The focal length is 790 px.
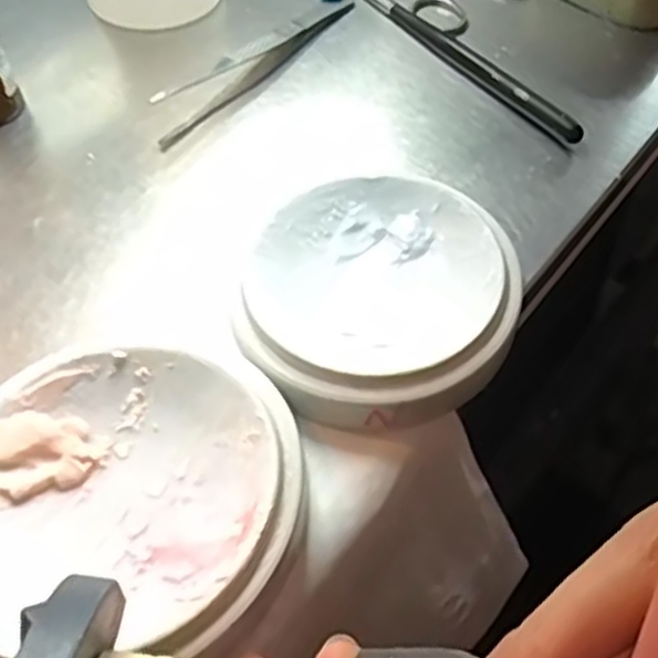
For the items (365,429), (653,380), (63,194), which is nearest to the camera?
(365,429)

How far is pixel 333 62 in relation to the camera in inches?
13.40

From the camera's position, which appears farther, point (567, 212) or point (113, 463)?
point (567, 212)

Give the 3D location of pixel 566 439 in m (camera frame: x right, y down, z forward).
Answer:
(0.321, 0.149, 1.046)

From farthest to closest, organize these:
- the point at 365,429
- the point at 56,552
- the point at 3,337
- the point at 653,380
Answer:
the point at 653,380, the point at 3,337, the point at 365,429, the point at 56,552

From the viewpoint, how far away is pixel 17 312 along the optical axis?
270 millimetres

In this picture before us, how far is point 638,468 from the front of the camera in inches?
41.01

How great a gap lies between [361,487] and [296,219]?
9.0 cm

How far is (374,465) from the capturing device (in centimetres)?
23.1

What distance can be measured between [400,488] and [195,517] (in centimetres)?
5.8

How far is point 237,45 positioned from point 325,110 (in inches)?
2.30

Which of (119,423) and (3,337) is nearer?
(119,423)

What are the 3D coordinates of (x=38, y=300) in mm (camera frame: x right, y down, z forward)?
(-91, -10, 273)

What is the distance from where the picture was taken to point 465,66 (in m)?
0.333

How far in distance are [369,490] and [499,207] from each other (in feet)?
0.392

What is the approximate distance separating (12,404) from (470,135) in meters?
0.190

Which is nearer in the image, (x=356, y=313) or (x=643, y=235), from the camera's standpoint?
(x=356, y=313)

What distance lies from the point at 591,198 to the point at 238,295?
142 millimetres

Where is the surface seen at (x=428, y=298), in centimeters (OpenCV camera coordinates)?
(3.1, -1.0, 24.6)

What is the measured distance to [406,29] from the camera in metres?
0.352

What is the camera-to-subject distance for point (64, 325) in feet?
0.860

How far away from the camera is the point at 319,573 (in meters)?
0.219

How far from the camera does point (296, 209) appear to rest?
10.41 inches
